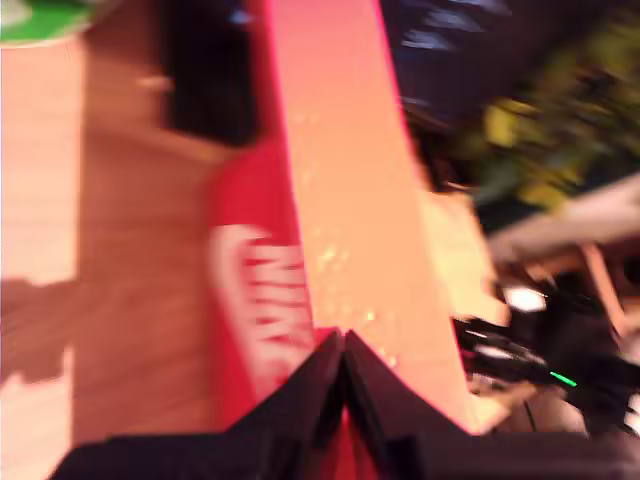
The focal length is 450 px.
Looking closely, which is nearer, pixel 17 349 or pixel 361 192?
pixel 361 192

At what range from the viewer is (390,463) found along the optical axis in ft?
0.231

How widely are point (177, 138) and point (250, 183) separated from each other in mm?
104

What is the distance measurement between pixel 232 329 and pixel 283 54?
280 millimetres

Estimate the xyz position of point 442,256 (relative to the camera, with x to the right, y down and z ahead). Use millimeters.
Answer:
(177, 12, 723)

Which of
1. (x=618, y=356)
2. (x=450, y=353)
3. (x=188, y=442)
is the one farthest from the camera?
(x=618, y=356)

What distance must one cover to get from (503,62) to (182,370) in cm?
47.7

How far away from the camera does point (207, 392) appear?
386 millimetres

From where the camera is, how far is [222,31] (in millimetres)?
521

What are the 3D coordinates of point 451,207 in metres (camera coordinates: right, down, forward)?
(0.210, -0.073, 0.792)

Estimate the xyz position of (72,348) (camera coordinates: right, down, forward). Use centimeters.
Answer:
(-18.6, 7.2, 32.8)

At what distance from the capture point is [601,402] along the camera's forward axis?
47.4 centimetres

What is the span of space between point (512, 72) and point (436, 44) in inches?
5.19

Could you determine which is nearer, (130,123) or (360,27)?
(360,27)

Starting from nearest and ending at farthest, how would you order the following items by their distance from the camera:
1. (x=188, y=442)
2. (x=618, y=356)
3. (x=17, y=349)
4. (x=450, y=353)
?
(x=188, y=442), (x=450, y=353), (x=17, y=349), (x=618, y=356)

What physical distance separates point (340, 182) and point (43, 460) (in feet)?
0.948

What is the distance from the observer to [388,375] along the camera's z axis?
101 mm

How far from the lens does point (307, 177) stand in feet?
0.477

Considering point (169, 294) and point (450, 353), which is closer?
point (450, 353)

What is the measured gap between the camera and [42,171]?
0.351 m

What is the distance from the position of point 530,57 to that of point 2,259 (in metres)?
0.555

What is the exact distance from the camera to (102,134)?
393 mm

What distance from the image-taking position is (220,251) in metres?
0.419
